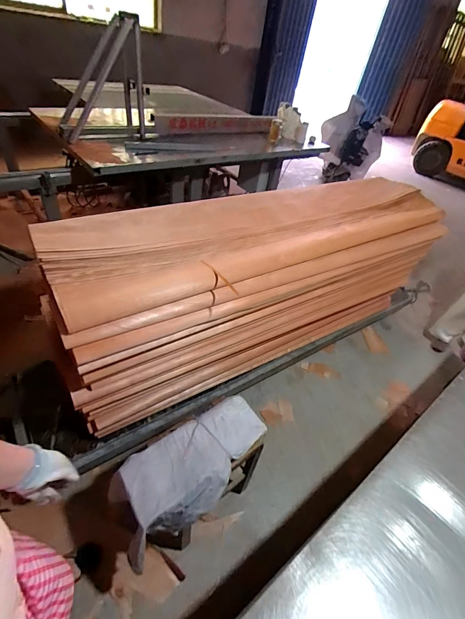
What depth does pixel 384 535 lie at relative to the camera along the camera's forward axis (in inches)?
31.53

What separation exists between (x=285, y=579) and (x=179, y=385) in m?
0.747

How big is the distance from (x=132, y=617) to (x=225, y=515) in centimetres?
41.6

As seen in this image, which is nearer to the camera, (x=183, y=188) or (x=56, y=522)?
(x=56, y=522)

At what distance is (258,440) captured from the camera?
1023 mm

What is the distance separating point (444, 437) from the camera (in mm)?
1045

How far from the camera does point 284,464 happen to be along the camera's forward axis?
141.6 cm

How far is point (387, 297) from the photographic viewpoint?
1.958 meters

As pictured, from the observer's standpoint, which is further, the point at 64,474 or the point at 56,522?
the point at 56,522

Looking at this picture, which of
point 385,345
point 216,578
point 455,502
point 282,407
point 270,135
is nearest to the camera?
point 455,502

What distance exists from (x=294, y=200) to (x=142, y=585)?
1.629 m

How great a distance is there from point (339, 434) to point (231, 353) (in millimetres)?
678

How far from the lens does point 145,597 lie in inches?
41.12

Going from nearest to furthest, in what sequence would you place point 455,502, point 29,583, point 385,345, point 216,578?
point 29,583 → point 455,502 → point 216,578 → point 385,345

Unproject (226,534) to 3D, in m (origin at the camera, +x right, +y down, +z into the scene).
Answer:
(-0.021, 0.861, 1.208)

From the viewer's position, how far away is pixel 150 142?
2.049m

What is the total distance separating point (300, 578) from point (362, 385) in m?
1.220

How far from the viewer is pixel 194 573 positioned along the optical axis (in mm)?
1103

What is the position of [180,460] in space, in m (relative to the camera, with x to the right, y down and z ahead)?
(-0.155, 0.448, 0.934)

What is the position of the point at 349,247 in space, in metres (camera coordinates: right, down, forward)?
(0.497, -0.264, 1.343)

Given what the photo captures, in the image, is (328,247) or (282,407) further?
(282,407)

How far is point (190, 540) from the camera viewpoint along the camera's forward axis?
1.175 m

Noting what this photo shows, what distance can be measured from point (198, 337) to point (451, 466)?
918mm
